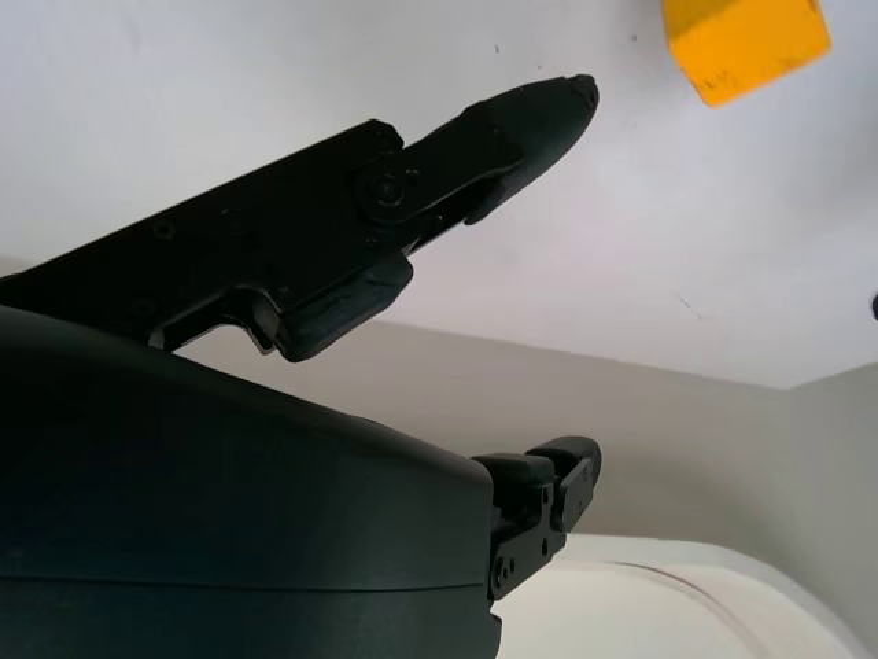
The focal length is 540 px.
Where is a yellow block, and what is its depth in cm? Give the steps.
Pixel: (733, 47)
Edges: (672, 52), (823, 52)
Apparent size = 823 − 672 = 151 px
True size ≈ 5.7 cm
Depth = focal length × true size / apparent size = 540 × 5.7 / 151 = 20.4 cm
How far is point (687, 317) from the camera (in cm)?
69.0
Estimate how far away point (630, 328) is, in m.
0.734
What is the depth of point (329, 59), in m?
0.351
